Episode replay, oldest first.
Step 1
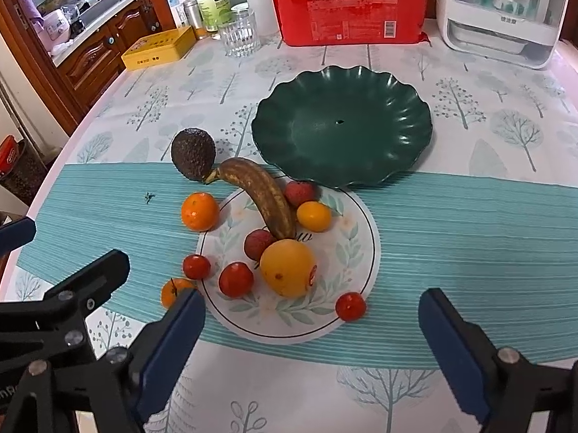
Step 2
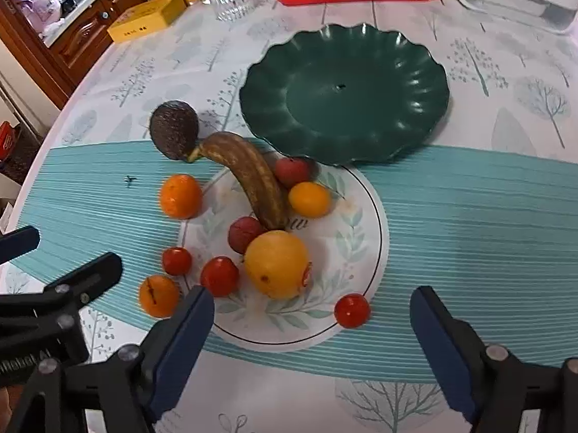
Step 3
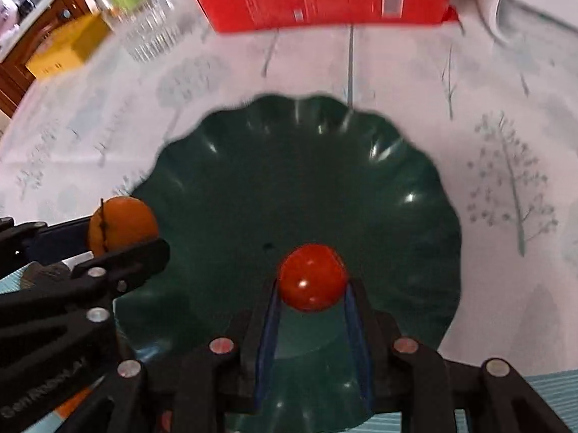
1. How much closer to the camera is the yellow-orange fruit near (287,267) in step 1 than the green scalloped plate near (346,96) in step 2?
0.074 m
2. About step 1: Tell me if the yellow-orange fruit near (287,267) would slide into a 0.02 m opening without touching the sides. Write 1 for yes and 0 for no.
0
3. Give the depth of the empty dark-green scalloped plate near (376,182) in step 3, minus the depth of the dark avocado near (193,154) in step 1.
-0.154 m
